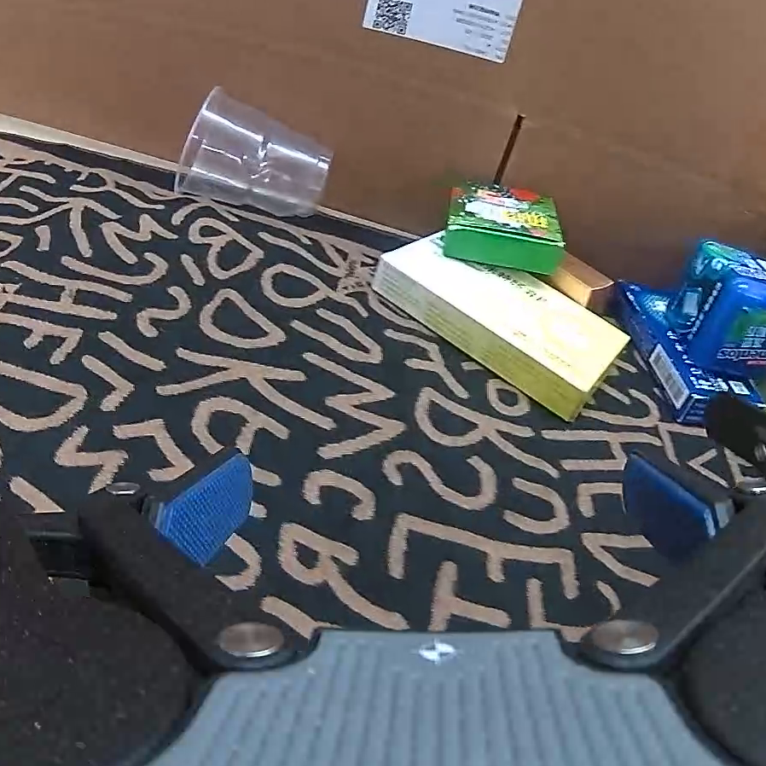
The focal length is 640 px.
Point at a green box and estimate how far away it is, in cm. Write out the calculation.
Location: (498, 225)
Edge pixels: (448, 217), (563, 237)
Size in pixels = √((563 - 448)² + (237 - 217)²) = 117 px
Physical size ≈ 6.1 cm
Depth = focal length · physical size / size in pixels = 640 · 6.1 / 117 = 33.4 cm
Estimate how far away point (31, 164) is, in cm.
31.6
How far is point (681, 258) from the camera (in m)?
0.386
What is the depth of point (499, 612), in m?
0.188
